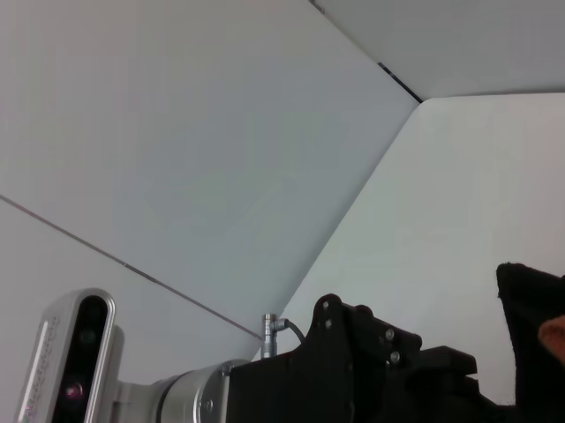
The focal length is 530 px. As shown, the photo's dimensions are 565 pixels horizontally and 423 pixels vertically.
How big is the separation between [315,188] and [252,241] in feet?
0.374

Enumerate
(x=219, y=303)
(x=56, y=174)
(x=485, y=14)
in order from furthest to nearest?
(x=219, y=303) > (x=56, y=174) > (x=485, y=14)

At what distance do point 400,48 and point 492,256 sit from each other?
30.3 cm

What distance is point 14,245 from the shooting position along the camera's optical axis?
590 mm

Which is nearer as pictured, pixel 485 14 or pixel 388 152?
pixel 485 14

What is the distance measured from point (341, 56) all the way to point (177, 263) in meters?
0.342

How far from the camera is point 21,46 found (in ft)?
1.820

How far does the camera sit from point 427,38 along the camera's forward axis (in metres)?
0.600

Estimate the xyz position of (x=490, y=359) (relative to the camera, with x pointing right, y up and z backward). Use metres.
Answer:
(0.159, -0.117, -0.426)

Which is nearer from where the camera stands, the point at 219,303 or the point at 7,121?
the point at 7,121

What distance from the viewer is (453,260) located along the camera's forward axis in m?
0.520

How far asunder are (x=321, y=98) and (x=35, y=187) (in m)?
0.361

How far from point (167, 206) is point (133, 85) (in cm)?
14.6

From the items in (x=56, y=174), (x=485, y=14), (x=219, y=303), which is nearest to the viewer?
(x=485, y=14)

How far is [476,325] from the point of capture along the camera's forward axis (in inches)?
17.91

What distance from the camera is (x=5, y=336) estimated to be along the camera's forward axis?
606 millimetres

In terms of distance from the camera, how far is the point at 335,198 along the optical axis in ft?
2.441

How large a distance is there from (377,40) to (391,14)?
0.076m

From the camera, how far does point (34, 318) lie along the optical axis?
0.615 metres

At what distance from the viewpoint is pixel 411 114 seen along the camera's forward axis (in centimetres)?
75.0

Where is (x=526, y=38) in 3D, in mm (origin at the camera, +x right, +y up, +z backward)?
(219, 161, -497)

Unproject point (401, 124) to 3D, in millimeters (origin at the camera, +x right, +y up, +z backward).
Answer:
(160, 125, -761)
